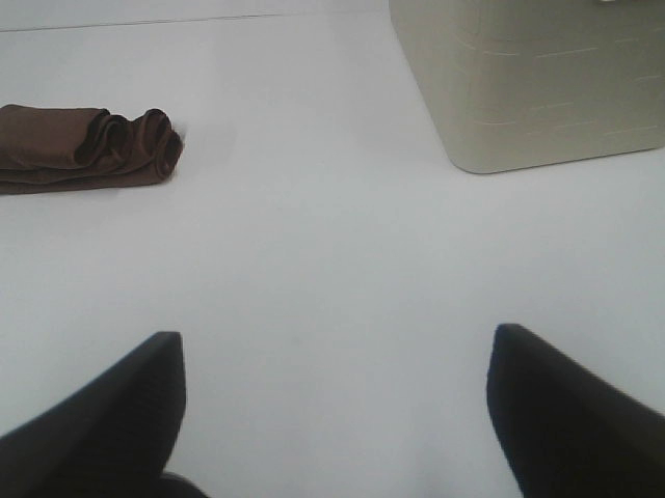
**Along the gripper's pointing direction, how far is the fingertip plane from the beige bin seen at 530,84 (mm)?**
about 310 millimetres

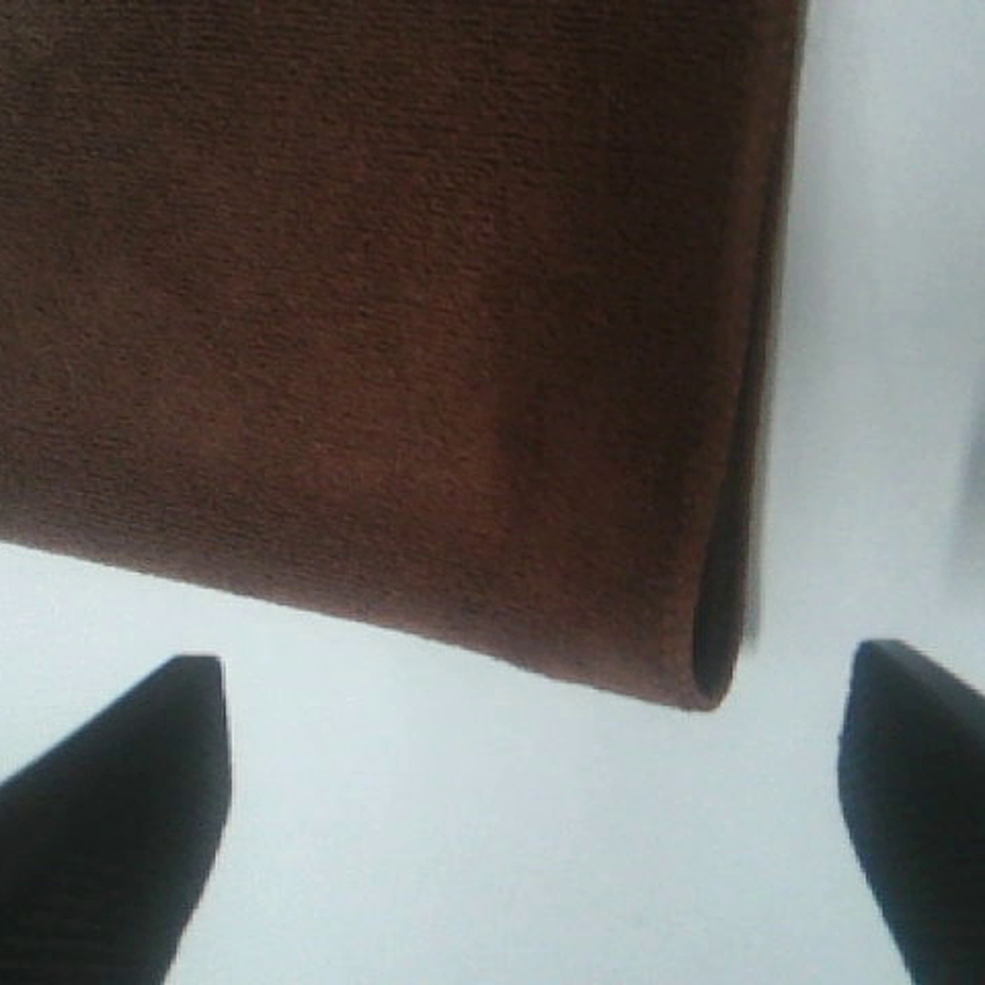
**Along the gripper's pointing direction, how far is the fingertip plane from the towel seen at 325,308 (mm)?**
about 70 millimetres

